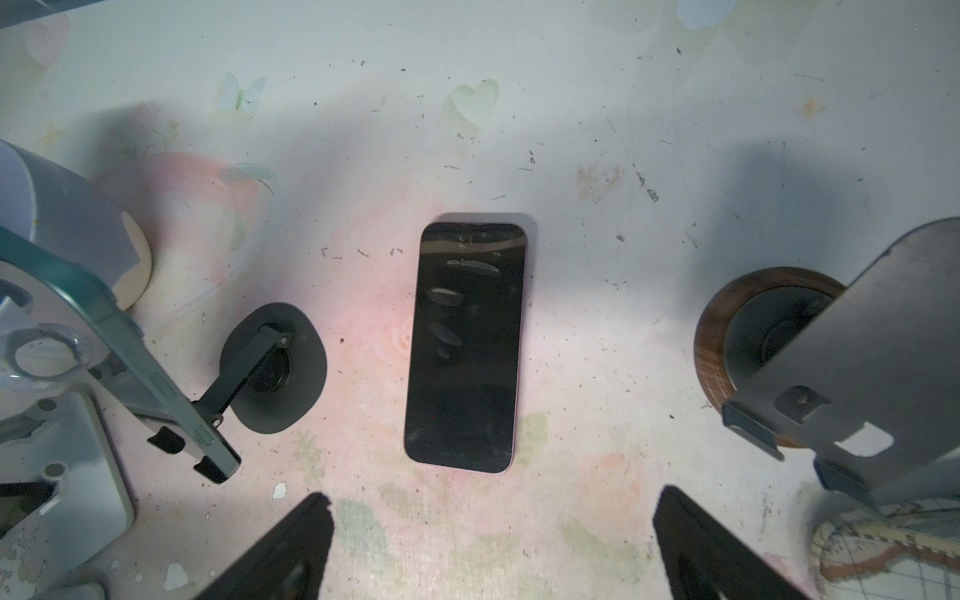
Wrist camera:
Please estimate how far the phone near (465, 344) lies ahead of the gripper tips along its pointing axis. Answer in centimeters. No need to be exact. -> ~12 centimeters
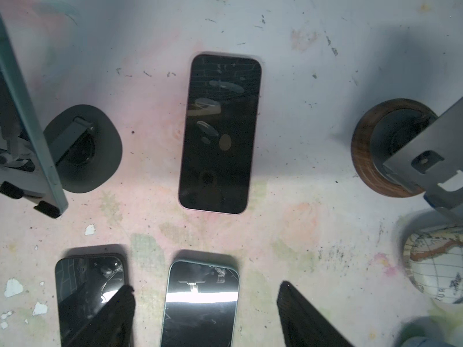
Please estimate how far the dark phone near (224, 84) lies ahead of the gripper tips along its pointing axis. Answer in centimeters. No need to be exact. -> ~15 centimeters
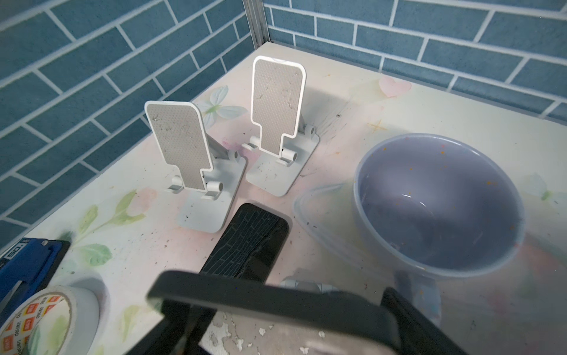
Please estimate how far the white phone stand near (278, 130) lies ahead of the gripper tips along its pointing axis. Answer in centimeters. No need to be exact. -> ~18 centimeters
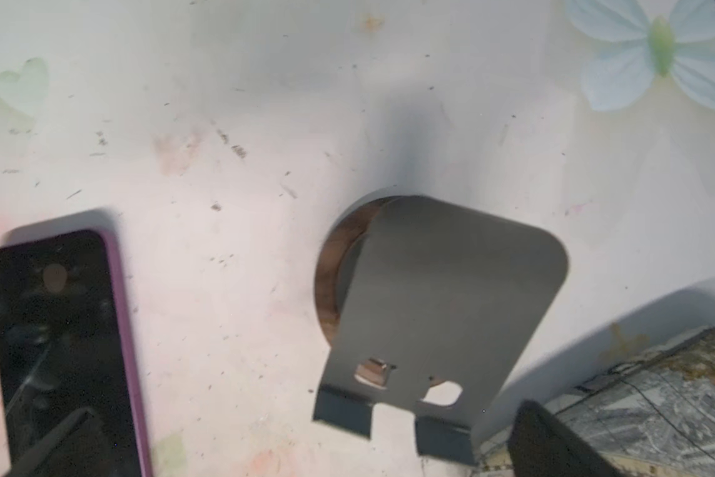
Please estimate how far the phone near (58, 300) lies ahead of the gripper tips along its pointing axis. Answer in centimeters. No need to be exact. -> ~12 centimeters
